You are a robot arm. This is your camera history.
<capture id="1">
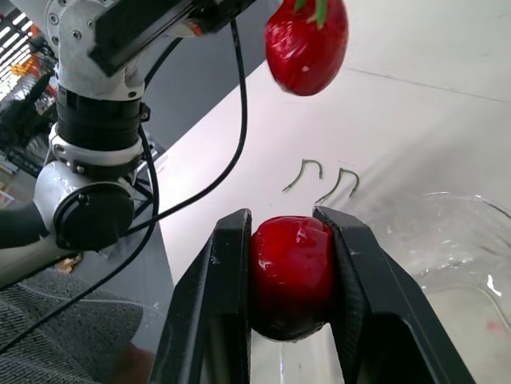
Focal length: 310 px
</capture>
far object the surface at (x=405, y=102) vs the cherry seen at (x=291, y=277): The surface at (x=405, y=102).
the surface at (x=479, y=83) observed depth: 295 millimeters.
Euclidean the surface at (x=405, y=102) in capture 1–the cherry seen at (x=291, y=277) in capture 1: 333 millimeters.
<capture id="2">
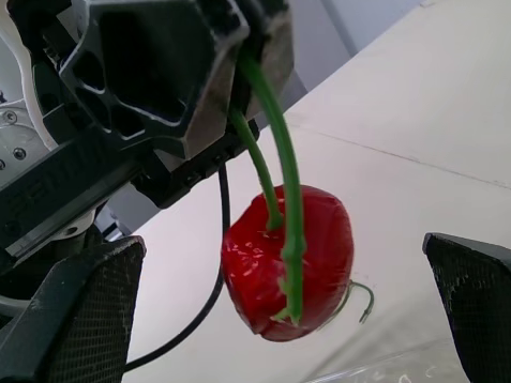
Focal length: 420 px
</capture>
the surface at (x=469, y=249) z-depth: 82 millimeters.
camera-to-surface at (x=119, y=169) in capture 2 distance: 130 millimeters.
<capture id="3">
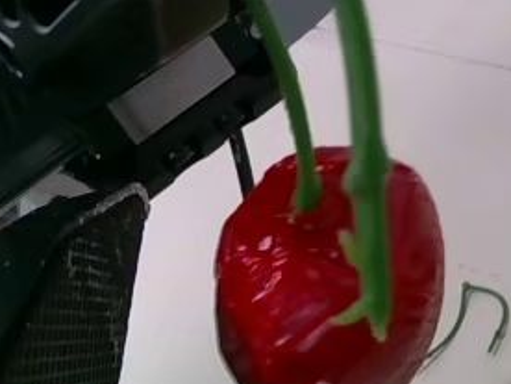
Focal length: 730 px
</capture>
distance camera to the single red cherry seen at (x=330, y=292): 81 millimeters.
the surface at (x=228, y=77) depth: 112 millimeters.
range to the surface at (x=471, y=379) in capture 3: 326 millimeters.
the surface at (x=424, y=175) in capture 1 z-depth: 270 millimeters.
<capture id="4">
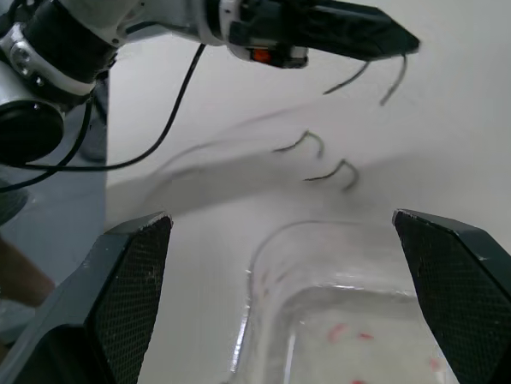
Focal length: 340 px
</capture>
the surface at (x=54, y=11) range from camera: 241 millimeters.
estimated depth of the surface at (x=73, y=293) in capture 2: 66 millimeters.
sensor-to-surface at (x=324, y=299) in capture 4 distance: 250 millimeters.
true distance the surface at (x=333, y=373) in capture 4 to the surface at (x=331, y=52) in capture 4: 214 millimeters.
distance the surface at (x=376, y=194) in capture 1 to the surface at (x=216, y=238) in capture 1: 248 millimeters.
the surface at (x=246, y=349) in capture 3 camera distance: 86 millimeters.
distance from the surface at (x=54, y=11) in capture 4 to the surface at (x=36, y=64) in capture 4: 42 millimeters.
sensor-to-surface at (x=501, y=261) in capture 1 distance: 195 millimeters.
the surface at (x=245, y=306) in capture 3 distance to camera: 86 millimeters.
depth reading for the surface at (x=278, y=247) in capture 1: 72 millimeters.
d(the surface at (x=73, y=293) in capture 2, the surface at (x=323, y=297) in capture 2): 48 millimeters.
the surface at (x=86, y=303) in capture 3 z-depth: 80 millimeters.
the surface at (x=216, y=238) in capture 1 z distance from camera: 73 millimeters.
